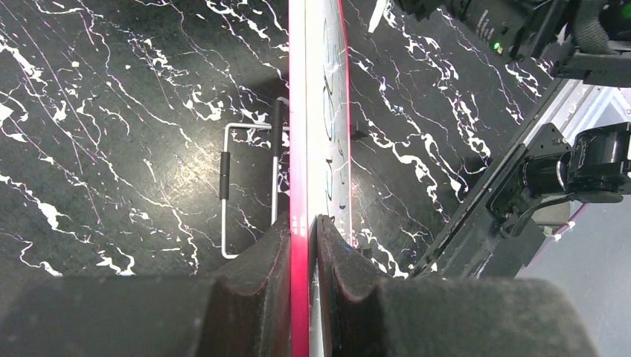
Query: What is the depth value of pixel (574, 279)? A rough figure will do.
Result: 509 mm
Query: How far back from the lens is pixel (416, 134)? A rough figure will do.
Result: 448 mm
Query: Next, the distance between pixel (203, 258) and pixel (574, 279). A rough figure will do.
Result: 568 mm
